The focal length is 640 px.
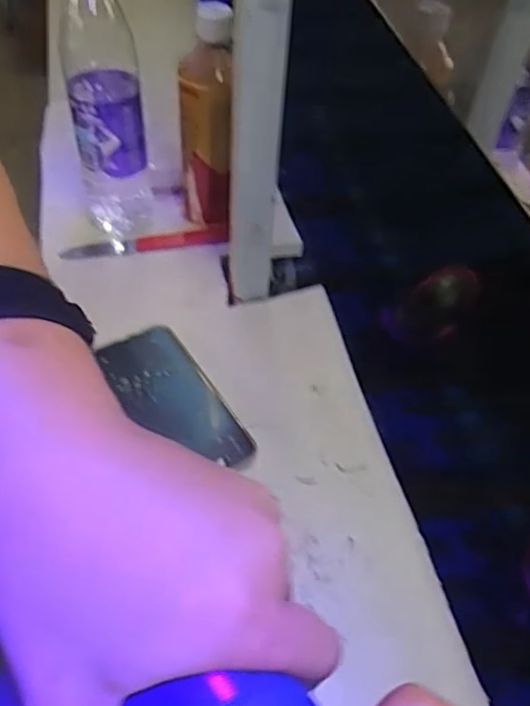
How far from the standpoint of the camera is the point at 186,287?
599 mm

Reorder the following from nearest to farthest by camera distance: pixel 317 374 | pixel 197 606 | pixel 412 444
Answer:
1. pixel 197 606
2. pixel 317 374
3. pixel 412 444

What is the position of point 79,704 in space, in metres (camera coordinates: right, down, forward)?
(-0.052, 0.099, 0.165)

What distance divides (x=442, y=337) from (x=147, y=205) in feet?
1.063

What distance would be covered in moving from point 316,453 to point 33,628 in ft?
1.086

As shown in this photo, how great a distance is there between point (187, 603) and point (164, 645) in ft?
0.042

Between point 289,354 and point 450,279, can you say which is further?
point 450,279

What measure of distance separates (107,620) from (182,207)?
56.6 centimetres

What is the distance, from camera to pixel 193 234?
2.149 feet

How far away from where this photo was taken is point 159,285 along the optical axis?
0.600 meters

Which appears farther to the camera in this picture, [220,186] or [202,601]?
[220,186]

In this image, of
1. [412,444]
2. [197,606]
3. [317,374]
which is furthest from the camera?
[412,444]

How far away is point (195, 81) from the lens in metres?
0.569

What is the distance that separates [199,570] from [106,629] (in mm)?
30

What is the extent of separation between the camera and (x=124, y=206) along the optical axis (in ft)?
2.160

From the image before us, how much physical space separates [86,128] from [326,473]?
0.358 metres

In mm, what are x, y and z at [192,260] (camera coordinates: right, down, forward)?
(-71, -85, 632)

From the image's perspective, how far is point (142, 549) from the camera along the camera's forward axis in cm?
16.9

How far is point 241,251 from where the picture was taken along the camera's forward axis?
573 millimetres

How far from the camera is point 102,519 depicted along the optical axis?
0.173 metres

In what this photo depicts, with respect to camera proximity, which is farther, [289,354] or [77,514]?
[289,354]

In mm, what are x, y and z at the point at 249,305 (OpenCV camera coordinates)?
(-16, -39, 580)

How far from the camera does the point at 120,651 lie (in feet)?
0.527
